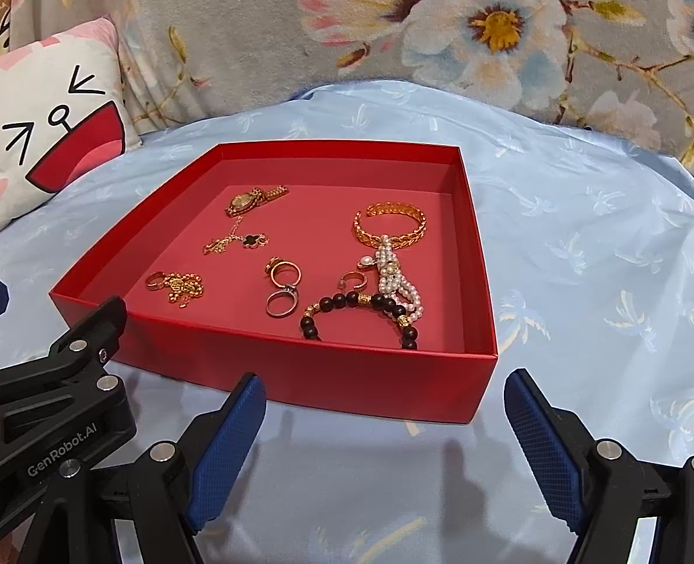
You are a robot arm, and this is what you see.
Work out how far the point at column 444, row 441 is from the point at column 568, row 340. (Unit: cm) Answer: 10.3 cm
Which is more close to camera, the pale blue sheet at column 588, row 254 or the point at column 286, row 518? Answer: the point at column 286, row 518
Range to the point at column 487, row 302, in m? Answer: 0.142 m
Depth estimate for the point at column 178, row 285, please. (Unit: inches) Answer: 9.3 in
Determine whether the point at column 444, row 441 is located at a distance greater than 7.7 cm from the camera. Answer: yes
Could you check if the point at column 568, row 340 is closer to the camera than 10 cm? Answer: no
